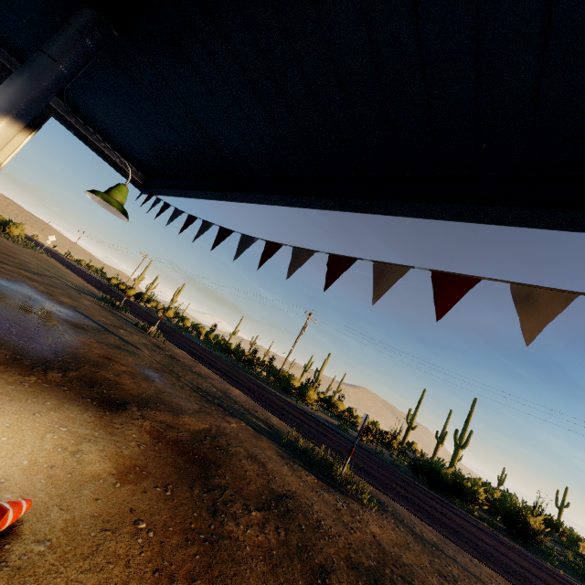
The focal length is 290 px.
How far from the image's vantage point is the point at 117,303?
19500 millimetres

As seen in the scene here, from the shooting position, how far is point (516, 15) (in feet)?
5.19

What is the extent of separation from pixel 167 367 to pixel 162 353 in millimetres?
2318

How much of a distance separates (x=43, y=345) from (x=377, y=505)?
8.23m

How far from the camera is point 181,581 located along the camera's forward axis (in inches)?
101

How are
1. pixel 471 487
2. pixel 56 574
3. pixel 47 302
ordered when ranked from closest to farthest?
1. pixel 56 574
2. pixel 47 302
3. pixel 471 487

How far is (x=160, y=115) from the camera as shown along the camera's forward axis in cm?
422

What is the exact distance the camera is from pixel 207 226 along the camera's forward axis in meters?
4.42

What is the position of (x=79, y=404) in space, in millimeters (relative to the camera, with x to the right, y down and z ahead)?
(-3298, 1730, 4520)

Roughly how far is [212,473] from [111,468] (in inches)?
63.4

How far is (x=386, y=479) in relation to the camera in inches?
433

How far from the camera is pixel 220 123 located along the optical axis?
12.1 ft

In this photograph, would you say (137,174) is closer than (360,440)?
Yes

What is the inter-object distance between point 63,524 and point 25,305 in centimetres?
839

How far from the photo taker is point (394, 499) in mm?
8477

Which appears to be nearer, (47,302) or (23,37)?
(23,37)

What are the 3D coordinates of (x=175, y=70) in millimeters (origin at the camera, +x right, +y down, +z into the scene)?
(-1299, -2470, 3260)

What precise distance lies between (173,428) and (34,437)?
244 cm

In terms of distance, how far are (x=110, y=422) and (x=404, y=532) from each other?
21.3 ft

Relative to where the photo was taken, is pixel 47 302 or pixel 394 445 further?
pixel 394 445

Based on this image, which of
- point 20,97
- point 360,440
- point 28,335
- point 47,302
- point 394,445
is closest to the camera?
point 20,97

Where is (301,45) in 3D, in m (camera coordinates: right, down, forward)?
(0.07, -1.95, 2.31)

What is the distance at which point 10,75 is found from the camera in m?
2.56
